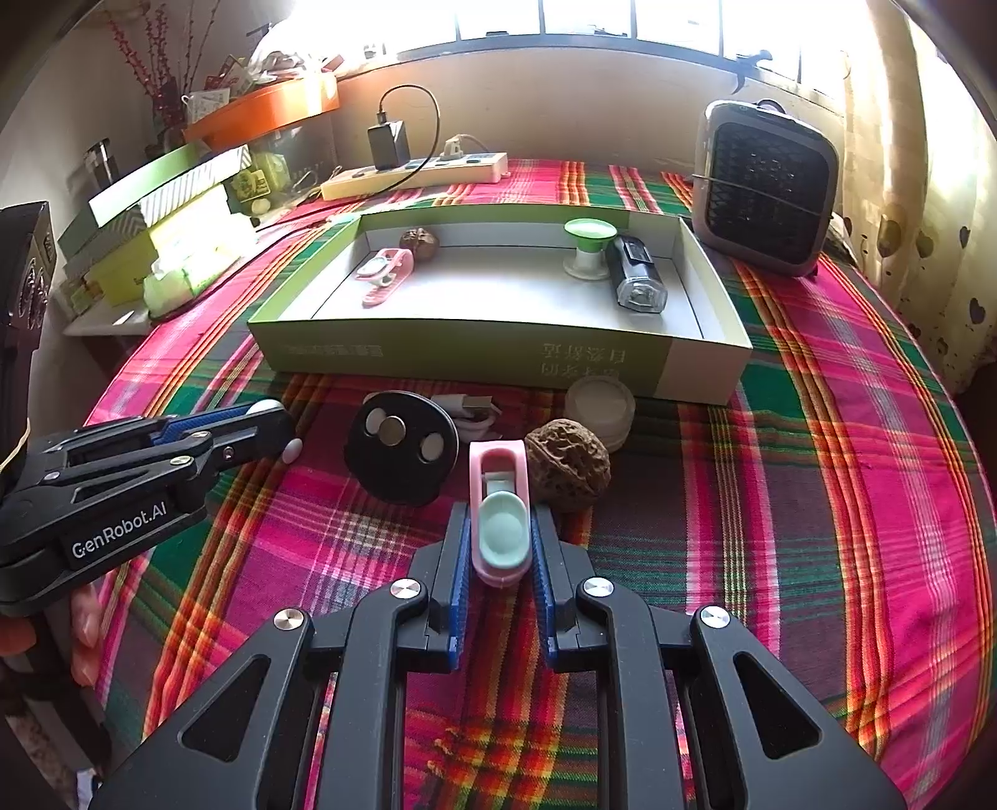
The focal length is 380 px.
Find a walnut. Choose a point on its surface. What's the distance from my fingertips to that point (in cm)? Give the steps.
Where the fingertips would meet: at (499, 523), depth ≈ 12.9 cm
Walnut: at (566, 457), depth ≈ 11.9 cm
Forward = object depth − fingertip depth = 11.9 − 12.9 = -1.0 cm
Right of the fingertips ≈ 2.1 cm
Down from the fingertips ≈ -2.4 cm
Total distance = √(forward² + right² + down²) = √((-1.0)² + 2.1² + (-2.4)²) = 3.3 cm
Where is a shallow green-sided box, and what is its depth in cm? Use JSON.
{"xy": [524, 341], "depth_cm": 14.8}
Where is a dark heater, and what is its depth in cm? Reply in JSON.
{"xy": [766, 170], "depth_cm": 18.1}
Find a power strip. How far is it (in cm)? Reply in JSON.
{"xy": [490, 167], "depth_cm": 37.8}
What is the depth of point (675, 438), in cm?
14.7
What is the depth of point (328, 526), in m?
0.134
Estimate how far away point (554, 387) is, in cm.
16.5
